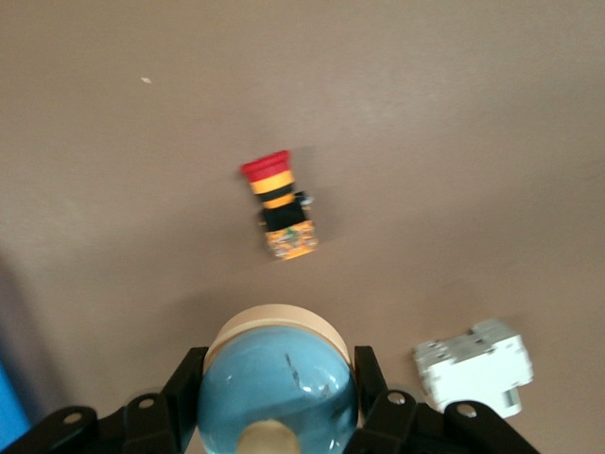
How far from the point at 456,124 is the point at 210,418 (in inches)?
10.59

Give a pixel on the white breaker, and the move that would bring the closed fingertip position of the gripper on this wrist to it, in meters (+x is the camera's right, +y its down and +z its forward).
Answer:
(471, 366), offset (0.141, 0.048, 0.120)

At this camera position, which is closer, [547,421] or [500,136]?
[500,136]

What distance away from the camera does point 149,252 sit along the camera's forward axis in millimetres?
295

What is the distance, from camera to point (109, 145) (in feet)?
0.921

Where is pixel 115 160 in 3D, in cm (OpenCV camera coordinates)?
(-14.7, -5.3, 28.3)

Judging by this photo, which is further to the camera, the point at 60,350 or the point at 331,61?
the point at 60,350

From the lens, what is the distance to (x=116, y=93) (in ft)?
0.902

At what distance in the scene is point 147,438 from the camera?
0.090 m

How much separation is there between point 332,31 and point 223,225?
171mm

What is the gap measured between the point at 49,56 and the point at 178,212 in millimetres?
147

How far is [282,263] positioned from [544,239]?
222 mm

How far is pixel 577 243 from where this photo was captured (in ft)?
1.011

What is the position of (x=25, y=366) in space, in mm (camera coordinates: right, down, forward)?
(-236, 116, 306)

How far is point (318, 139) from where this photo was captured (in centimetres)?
28.7

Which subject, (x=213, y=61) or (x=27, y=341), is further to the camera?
(x=27, y=341)

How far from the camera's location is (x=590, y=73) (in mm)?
286

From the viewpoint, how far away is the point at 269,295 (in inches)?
11.99

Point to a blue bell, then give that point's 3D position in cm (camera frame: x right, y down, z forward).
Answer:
[278,388], at (-0.8, 5.1, 11.6)

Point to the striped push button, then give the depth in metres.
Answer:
(282, 210), 0.267 metres
